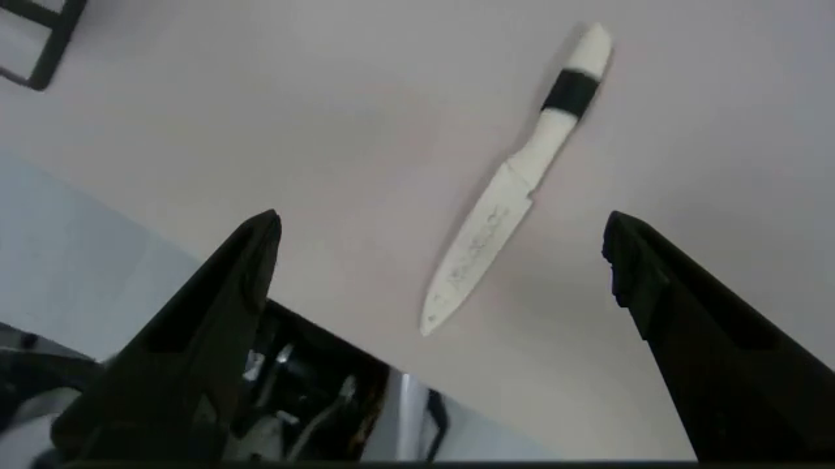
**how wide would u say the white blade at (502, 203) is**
About 24 millimeters

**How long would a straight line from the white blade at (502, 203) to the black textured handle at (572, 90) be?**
About 72 millimeters

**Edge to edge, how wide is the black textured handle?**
About 21 millimeters

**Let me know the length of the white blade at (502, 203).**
About 104 millimeters

